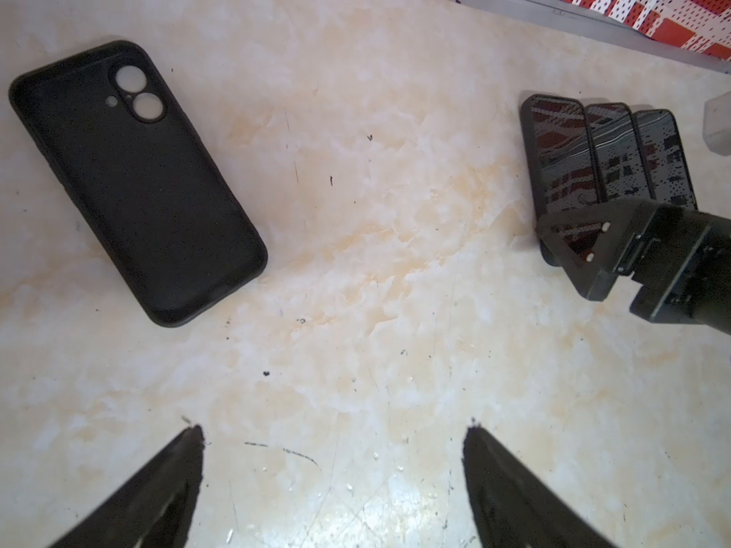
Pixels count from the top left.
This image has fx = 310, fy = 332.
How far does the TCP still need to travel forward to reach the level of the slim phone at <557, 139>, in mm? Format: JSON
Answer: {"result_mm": 245}
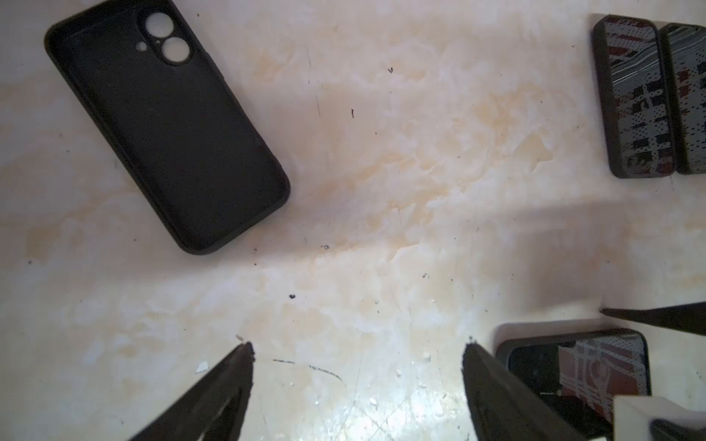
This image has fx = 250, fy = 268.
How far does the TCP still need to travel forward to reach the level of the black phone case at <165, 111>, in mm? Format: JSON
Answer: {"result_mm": 108}
